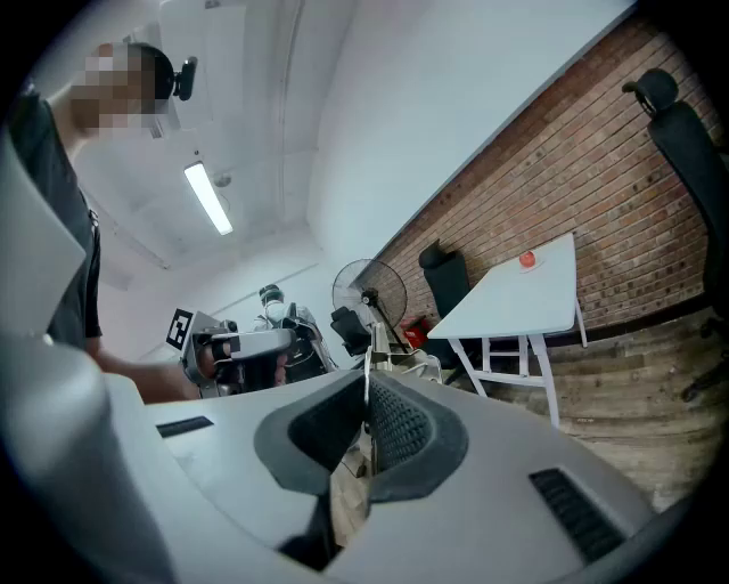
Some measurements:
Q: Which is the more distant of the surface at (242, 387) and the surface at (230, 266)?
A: the surface at (230, 266)
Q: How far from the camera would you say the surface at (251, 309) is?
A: about 2.68 meters
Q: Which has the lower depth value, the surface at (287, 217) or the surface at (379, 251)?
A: the surface at (379, 251)
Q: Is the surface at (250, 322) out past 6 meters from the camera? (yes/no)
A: no
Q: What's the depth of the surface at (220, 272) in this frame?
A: about 2.60 meters
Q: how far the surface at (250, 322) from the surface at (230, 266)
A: about 1.11 meters
